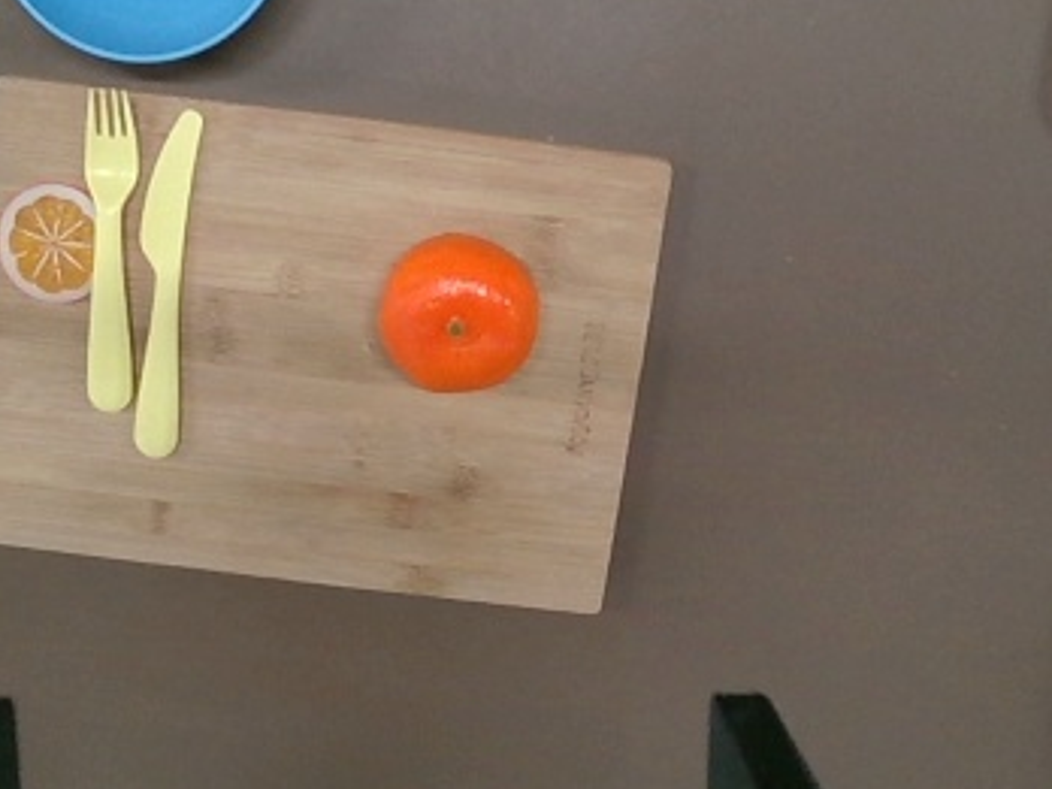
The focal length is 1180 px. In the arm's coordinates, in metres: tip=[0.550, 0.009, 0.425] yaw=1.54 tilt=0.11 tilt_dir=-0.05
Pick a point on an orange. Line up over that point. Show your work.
Orange: pixel (464, 300)
Going straight down, the gripper lands at: (422, 241)
Error right in the image ≈ 0.019 m
Error up in the image ≈ -0.021 m
Image right, in the arm's axes = (cos(yaw), sin(yaw)) = (cos(1.54), sin(1.54)) = (0.031, 1.000)
Image up, in the arm's axes = (-sin(yaw), cos(yaw)) = (-1.000, 0.031)
Move = error right × image right + error up × image up = 0.019 × (0.031, 1.000) + (-0.021) × (-1.000, 0.031) = (0.022, 0.018) m
Goal = tip + move = (0.550, 0.009) + (0.022, 0.018) = (0.572, 0.027) m
Distance to move = √(0.022² + 0.018²) = 0.028 m
Lined up before the move (within 0.02 m)? 0.028 ≥ 0.02, so no
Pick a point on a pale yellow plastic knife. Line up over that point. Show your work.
Pale yellow plastic knife: pixel (167, 204)
Going straight down, the gripper lands at: (422, 241)
Error right in the image ≈ -0.125 m
Error up in the image ≈ 0.016 m
Image right, in the arm's axes = (cos(yaw), sin(yaw)) = (cos(1.54), sin(1.54)) = (0.031, 1.000)
Image up, in the arm's axes = (-sin(yaw), cos(yaw)) = (-1.000, 0.031)
Move = error right × image right + error up × image up = -0.125 × (0.031, 1.000) + 0.016 × (-1.000, 0.031) = (-0.020, -0.125) m
Goal = tip + move = (0.550, 0.009) + (-0.020, -0.125) = (0.530, -0.116) m
Distance to move = √((-0.020)² + (-0.125)²) = 0.127 m
Lined up before the move (within 0.02 m)? 0.127 ≥ 0.02, so no
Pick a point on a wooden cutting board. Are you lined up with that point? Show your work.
Wooden cutting board: pixel (327, 473)
Going straight down, the gripper lands at: (422, 241)
Error right in the image ≈ -0.051 m
Error up in the image ≈ -0.123 m
Image right, in the arm's axes = (cos(yaw), sin(yaw)) = (cos(1.54), sin(1.54)) = (0.031, 1.000)
Image up, in the arm's axes = (-sin(yaw), cos(yaw)) = (-1.000, 0.031)
Move = error right × image right + error up × image up = -0.051 × (0.031, 1.000) + (-0.123) × (-1.000, 0.031) = (0.121, -0.055) m
Goal = tip + move = (0.550, 0.009) + (0.121, -0.055) = (0.671, -0.046) m
Distance to move = √(0.121² + (-0.055)²) = 0.133 m
Lined up (within 0.02 m)? 0.133 ≥ 0.02, so no
